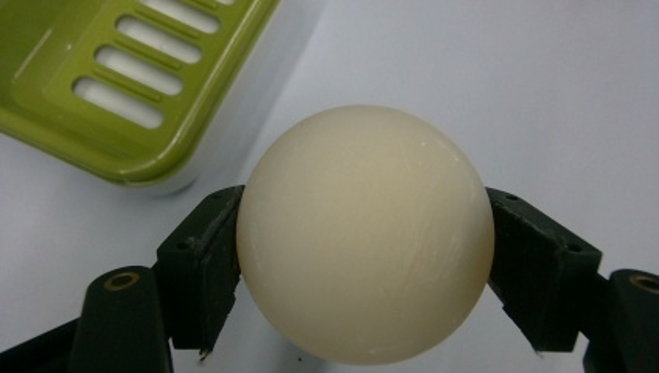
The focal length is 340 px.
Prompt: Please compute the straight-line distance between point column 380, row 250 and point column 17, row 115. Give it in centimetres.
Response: 13.0 cm.

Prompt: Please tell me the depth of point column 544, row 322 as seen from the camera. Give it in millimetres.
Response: 69 mm.

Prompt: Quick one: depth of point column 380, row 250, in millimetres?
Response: 75 mm.

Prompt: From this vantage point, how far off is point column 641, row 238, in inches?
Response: 6.8 in.

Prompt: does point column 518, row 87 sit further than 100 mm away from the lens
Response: Yep.

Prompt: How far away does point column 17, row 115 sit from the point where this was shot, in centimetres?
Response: 11.4 cm.

